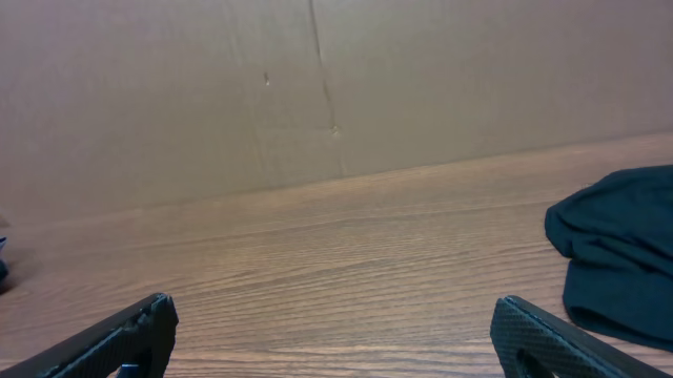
The along-axis distance from the fingertips to the T-shirt @ (620, 257) works out to 7.7 inches.
Horizontally, the T-shirt @ (620, 257) is offset from the gripper to the right.
